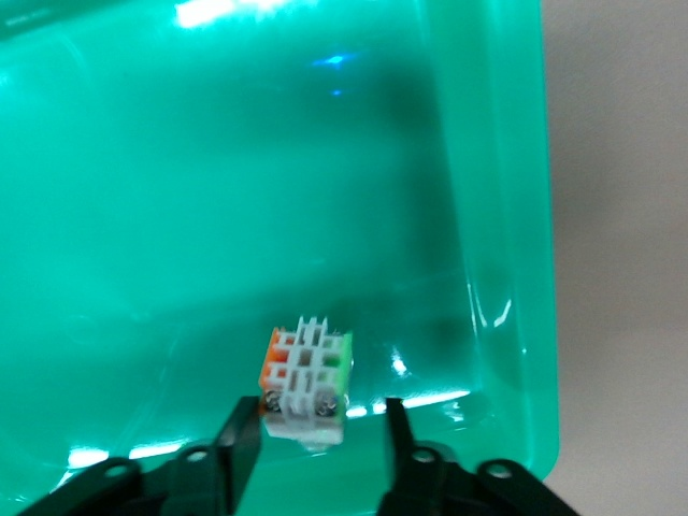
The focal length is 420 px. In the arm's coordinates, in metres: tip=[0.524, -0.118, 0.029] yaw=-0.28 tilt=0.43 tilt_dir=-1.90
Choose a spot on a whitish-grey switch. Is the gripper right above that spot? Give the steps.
Whitish-grey switch: pixel (309, 371)
Where the gripper would land: (321, 420)
Error right in the picture ≈ -0.003 m
Error up in the picture ≈ 0.023 m
Picture right, in the arm's axes = (cos(yaw), sin(yaw)) = (cos(-0.28), sin(-0.28)) = (0.961, -0.276)
Picture up, in the arm's axes = (-sin(yaw), cos(yaw)) = (0.276, 0.961)
Move = error right × picture right + error up × picture up = -0.003 × (0.961, -0.276) + 0.023 × (0.276, 0.961) = (0.003, 0.023) m
New position = tip + move = (0.524, -0.118) + (0.003, 0.023) = (0.527, -0.095) m
Distance to move = √(0.003² + 0.023²) = 0.023 m
Lined up (within 0.02 m)? 0.023 ≥ 0.02, so no
